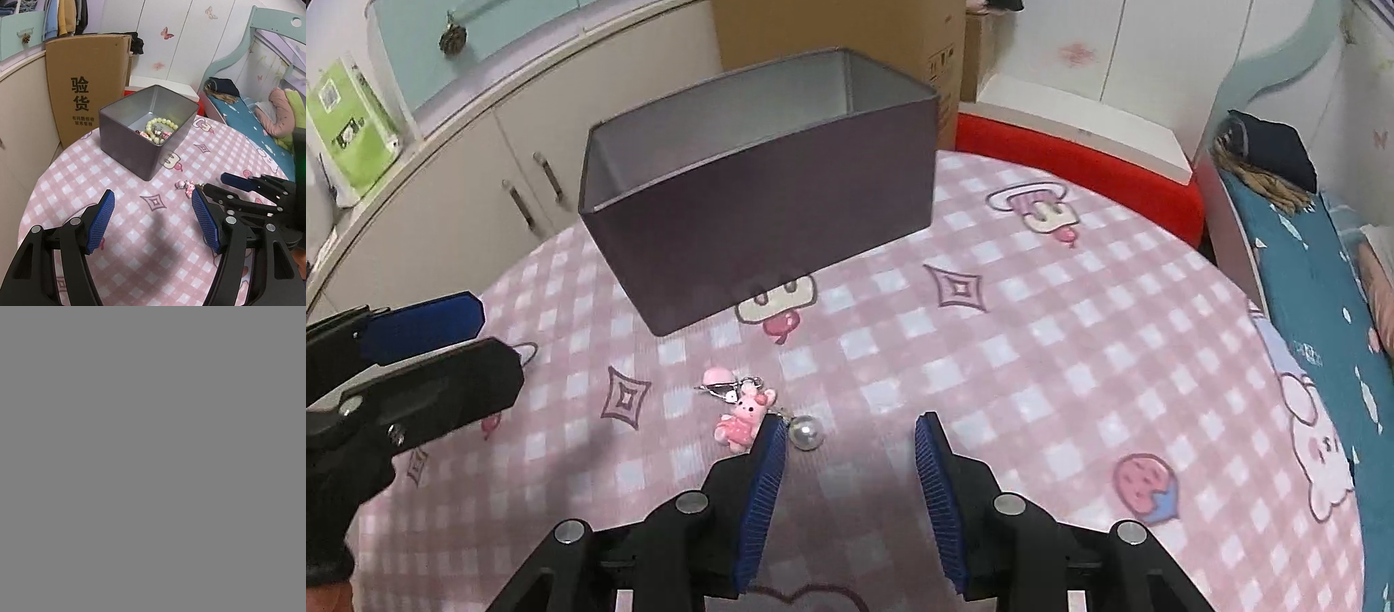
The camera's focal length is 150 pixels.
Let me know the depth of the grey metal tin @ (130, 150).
About 17.1 cm from the camera.
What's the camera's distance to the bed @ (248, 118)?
The depth is 116.1 cm.
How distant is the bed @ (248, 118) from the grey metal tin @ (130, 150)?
About 141.2 cm apart.
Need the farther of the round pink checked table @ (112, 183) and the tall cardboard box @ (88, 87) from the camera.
The tall cardboard box is the farther one.
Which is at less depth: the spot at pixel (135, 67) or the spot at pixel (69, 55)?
The spot at pixel (69, 55) is closer to the camera.
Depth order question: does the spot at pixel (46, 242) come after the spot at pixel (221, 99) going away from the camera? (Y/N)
N
